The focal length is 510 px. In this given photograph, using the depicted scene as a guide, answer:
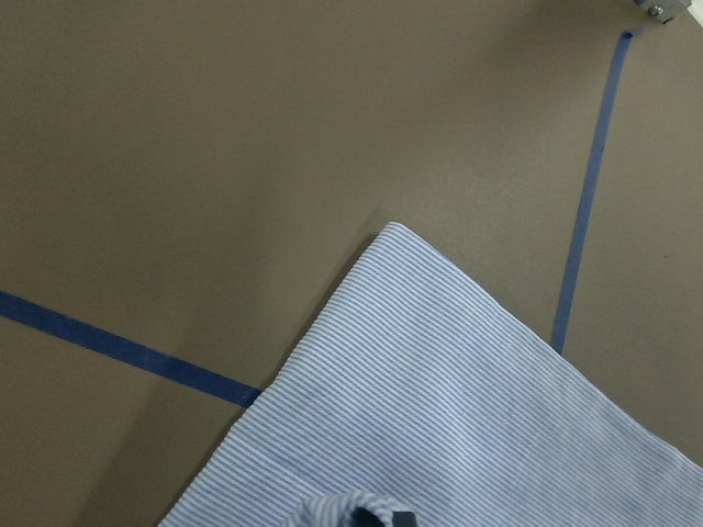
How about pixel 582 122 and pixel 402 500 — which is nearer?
pixel 402 500

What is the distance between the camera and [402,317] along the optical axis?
10.70 inches

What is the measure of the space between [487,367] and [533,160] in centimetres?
14.2

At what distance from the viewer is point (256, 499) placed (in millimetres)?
225

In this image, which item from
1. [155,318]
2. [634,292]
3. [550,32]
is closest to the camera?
[155,318]

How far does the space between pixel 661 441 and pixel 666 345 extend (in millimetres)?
64

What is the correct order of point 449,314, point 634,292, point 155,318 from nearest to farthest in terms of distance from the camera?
point 155,318 → point 449,314 → point 634,292

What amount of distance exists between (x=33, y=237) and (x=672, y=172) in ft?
1.348

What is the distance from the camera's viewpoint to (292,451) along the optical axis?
234mm

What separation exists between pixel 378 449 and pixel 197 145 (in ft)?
0.584

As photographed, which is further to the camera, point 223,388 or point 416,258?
point 416,258

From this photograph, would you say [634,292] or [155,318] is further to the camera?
[634,292]

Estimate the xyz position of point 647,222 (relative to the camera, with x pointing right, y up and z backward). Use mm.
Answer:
(207, 31, -357)

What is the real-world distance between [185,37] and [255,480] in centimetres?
22.8

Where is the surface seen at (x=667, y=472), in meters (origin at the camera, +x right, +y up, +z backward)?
(0.193, -0.127, -0.312)

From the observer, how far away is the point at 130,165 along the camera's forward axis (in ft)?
0.821

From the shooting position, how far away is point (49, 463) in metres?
0.213

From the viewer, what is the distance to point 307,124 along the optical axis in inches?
11.31

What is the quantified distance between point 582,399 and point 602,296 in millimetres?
70

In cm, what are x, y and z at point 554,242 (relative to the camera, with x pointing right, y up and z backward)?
(12.9, 1.6, -32.7)

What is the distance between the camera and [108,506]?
0.217 m

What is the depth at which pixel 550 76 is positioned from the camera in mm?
356

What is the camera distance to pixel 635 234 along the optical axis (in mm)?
351
